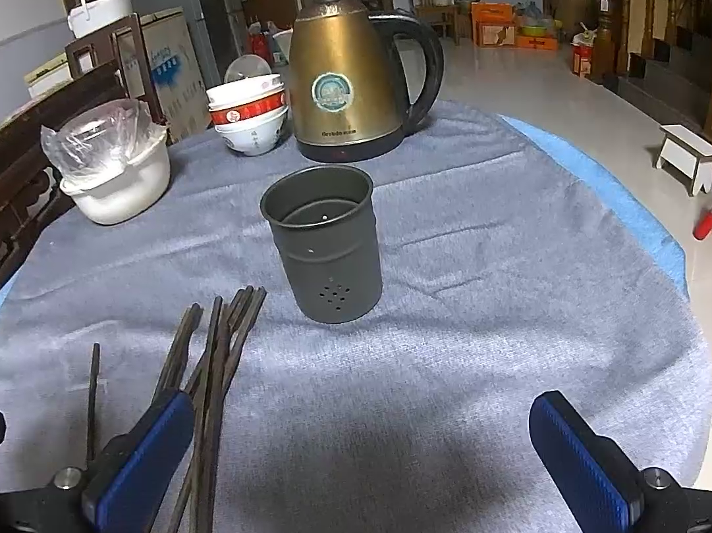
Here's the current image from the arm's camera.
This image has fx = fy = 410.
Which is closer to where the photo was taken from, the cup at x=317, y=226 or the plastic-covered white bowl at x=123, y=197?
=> the cup
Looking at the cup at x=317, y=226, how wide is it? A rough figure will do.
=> 7 centimeters
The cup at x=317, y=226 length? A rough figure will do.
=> 12 centimeters
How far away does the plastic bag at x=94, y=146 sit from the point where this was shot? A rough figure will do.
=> 43 centimeters
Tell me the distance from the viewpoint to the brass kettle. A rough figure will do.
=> 46 centimeters
